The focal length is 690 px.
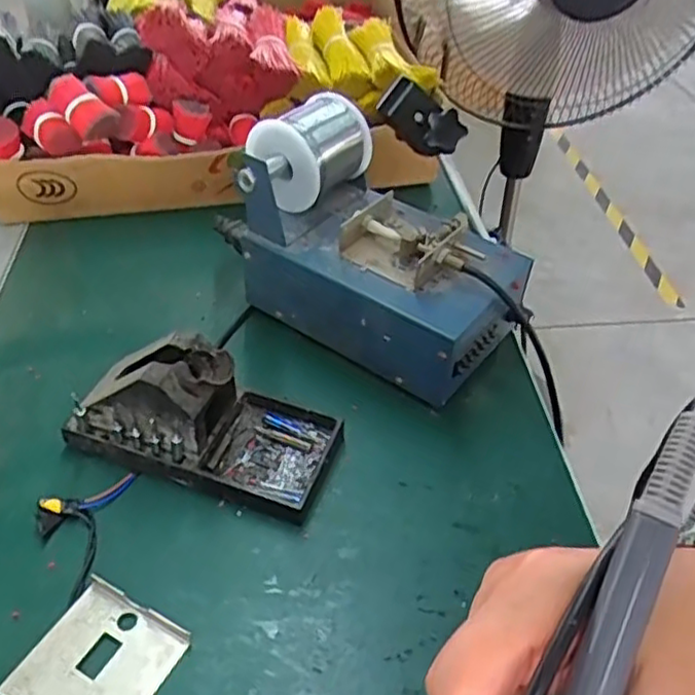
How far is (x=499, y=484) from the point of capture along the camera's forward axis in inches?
17.15

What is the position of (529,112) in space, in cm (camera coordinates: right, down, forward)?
(29.3, -37.8, 111.3)

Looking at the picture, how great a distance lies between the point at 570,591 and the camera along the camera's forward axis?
19.1 cm

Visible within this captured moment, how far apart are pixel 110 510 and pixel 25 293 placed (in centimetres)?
24.0

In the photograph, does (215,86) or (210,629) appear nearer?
(210,629)

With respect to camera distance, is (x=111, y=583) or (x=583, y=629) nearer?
(x=583, y=629)

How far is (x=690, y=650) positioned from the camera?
0.19 metres

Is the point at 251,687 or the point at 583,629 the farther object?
the point at 251,687

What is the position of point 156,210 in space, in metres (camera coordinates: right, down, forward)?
(-0.186, -0.134, 0.675)

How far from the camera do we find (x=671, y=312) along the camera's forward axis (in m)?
1.93

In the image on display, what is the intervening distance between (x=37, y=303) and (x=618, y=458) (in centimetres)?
128.6

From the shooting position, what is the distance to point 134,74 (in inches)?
25.84

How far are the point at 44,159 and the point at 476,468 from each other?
45.4 cm

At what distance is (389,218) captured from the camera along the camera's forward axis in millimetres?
531

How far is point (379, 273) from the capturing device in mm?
487

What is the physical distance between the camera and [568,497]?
1.450 ft

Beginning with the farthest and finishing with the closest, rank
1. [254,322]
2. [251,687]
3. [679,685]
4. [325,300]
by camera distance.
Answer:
[254,322], [325,300], [251,687], [679,685]

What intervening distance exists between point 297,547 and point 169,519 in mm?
79

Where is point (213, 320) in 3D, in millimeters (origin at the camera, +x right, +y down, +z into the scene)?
(-107, -22, 551)

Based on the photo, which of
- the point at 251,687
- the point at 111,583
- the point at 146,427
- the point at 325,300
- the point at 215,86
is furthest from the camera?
the point at 215,86

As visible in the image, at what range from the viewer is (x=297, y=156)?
1.645 ft

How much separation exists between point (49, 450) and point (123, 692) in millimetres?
174

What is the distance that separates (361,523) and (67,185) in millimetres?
419
